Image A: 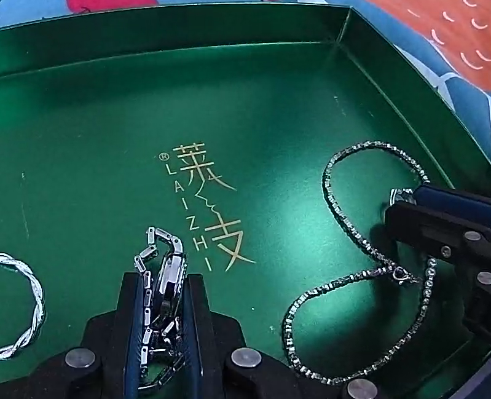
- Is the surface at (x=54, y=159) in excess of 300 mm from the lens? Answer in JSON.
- {"estimate": false}
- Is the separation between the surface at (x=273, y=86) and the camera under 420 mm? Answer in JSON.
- {"estimate": true}
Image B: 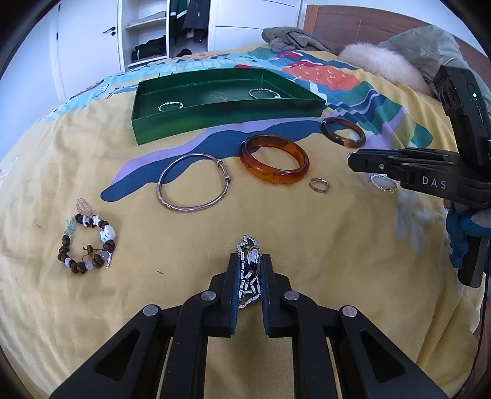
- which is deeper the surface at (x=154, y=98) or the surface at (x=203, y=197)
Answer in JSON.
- {"estimate": "surface at (x=154, y=98)"}
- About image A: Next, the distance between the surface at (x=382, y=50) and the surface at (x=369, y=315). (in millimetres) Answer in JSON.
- {"estimate_mm": 170}
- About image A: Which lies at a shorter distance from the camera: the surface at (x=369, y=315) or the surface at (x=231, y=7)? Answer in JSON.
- {"estimate": "surface at (x=369, y=315)"}
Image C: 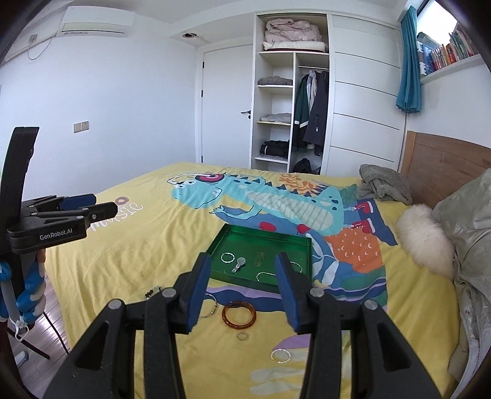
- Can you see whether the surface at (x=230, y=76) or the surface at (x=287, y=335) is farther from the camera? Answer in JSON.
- {"estimate": "surface at (x=230, y=76)"}
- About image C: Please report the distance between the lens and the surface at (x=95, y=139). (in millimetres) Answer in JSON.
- {"estimate_mm": 1331}
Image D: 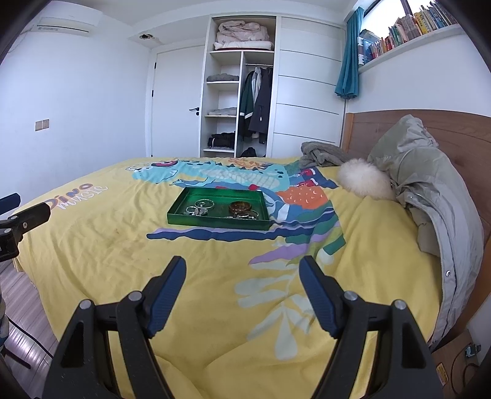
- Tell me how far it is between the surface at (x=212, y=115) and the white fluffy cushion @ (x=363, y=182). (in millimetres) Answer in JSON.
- {"estimate_mm": 1699}
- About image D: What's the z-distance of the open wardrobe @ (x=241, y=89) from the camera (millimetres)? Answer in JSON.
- {"estimate_mm": 1651}
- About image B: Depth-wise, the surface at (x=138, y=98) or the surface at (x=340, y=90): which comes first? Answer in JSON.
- {"estimate": "surface at (x=138, y=98)"}
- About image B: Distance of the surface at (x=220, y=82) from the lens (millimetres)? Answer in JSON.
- {"estimate_mm": 355}
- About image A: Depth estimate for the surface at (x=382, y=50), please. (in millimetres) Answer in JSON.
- {"estimate_mm": 227}
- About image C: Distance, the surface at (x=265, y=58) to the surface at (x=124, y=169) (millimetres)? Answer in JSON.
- {"estimate_mm": 1925}
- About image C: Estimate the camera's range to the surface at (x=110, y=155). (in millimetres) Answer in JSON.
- {"estimate_mm": 1556}
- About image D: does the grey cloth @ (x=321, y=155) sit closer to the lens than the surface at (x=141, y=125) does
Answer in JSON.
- {"estimate": true}
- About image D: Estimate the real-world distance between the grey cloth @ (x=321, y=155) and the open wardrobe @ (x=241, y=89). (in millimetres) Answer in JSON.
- {"estimate_mm": 1229}
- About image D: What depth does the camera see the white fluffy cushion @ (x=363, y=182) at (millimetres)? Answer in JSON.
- {"estimate_mm": 524}
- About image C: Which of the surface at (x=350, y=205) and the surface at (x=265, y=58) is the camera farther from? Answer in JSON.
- {"estimate": "surface at (x=265, y=58)"}
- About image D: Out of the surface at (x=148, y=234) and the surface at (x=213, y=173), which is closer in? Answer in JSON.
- {"estimate": "surface at (x=148, y=234)"}
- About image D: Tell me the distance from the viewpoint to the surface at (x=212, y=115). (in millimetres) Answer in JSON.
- {"estimate_mm": 1794}
